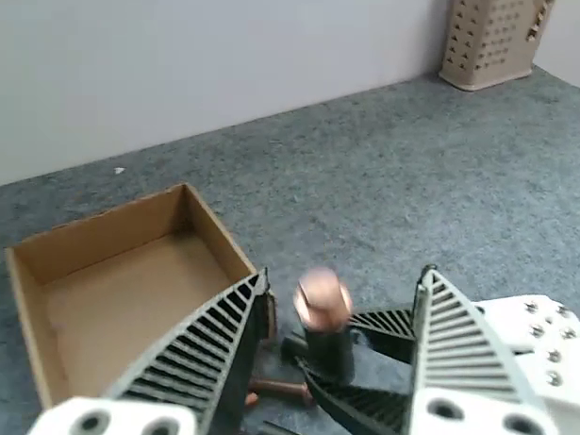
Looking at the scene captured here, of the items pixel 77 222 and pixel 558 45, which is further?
pixel 558 45

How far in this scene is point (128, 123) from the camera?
49.0 cm

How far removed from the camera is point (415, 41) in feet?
2.041

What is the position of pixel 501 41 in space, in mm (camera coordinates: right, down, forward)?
(297, -248, 598)

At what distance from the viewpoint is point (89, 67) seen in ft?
1.427

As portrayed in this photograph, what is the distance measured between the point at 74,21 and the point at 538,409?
466mm

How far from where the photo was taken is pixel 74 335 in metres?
0.333

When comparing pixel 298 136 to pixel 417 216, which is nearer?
pixel 417 216

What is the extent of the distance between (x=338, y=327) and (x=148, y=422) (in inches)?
3.90

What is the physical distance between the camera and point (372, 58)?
602 mm

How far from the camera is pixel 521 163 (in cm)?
50.4

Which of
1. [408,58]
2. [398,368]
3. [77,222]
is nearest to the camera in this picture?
[398,368]

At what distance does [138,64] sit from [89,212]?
0.165 meters

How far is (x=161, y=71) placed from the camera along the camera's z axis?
472 mm

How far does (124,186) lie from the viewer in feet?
1.527

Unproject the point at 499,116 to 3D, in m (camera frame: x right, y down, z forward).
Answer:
(0.286, -0.138, 0.582)

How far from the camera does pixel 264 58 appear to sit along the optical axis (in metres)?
0.521

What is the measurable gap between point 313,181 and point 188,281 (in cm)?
18.2

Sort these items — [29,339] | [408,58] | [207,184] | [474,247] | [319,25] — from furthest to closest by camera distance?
[408,58]
[319,25]
[207,184]
[474,247]
[29,339]

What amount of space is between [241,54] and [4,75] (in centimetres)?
24.3

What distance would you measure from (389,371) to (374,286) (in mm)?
77

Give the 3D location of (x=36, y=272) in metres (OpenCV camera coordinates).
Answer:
(-0.210, 0.045, 0.355)

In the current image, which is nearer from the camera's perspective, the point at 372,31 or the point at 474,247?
the point at 474,247
